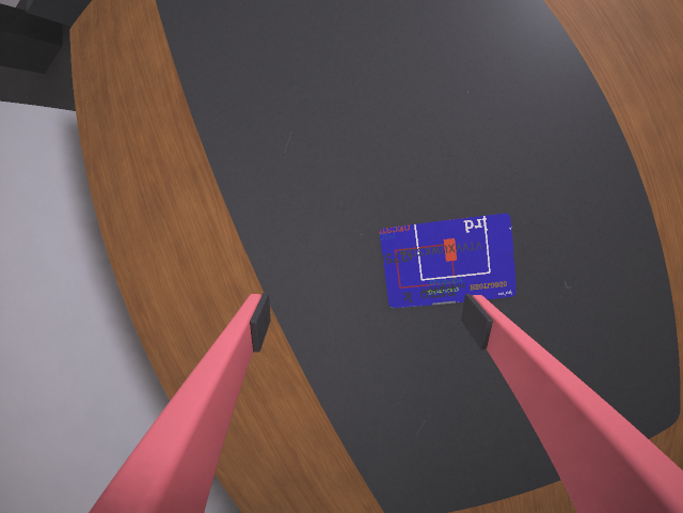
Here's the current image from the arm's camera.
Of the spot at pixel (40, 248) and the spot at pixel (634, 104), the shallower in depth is the spot at pixel (634, 104).
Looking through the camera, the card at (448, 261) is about 21.0 centimetres away.
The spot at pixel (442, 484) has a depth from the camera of 23.4 centimetres.
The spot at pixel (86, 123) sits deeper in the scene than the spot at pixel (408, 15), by 11.2 centimetres.
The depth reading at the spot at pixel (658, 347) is 16.8 centimetres.
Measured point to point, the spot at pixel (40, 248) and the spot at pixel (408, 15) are 56.5 centimetres apart.
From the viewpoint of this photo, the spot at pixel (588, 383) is 18.9 centimetres away.
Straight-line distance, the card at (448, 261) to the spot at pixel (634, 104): 18.0 centimetres.
